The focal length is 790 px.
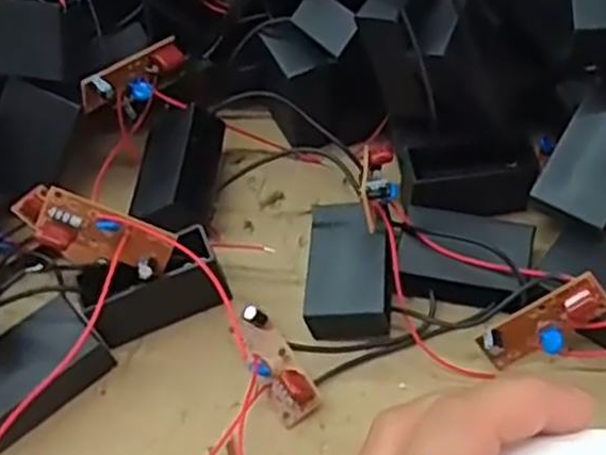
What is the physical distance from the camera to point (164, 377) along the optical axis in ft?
0.94

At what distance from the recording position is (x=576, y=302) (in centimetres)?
25.0

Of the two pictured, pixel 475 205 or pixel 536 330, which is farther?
pixel 475 205

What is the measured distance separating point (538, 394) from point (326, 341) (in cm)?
9.5

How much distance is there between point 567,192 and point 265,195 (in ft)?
0.40

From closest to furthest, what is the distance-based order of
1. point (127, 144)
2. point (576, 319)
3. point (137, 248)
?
1. point (576, 319)
2. point (137, 248)
3. point (127, 144)

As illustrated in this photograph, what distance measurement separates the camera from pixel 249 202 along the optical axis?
32.4 cm

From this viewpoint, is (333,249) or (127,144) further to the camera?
(127,144)

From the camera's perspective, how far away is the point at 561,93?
0.30 m

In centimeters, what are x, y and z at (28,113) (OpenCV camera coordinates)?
(-11.0, -4.6, 32.7)

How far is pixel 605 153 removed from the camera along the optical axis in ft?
0.88

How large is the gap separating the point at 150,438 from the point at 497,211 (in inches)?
5.97

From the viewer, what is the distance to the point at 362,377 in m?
0.28

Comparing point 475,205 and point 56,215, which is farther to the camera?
point 475,205

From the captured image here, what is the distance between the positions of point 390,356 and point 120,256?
9.8cm

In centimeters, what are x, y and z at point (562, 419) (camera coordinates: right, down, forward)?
(7.0, 5.2, 20.8)

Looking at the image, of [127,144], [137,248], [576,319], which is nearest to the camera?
[576,319]

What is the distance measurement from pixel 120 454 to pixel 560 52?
21.3cm

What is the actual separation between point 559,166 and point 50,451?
7.89 inches

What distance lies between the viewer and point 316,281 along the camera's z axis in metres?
0.28

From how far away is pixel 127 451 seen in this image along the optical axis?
0.27 meters

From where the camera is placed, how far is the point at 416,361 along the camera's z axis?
0.28 m

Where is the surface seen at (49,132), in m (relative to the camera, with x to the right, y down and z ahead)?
(-0.106, -0.040, 0.343)
